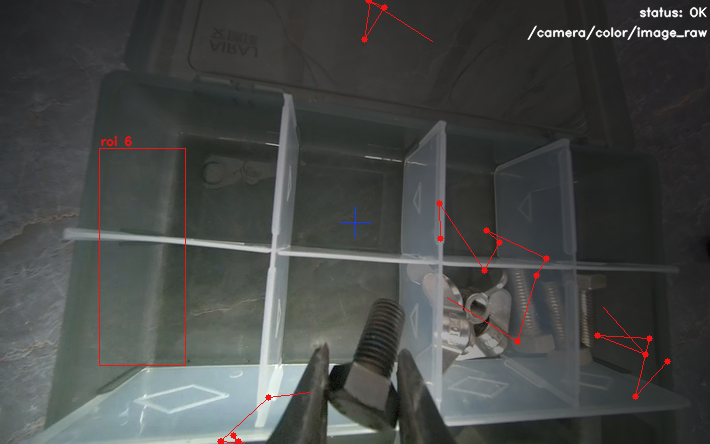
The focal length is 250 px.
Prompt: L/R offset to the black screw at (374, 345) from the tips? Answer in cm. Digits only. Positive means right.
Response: 0.5

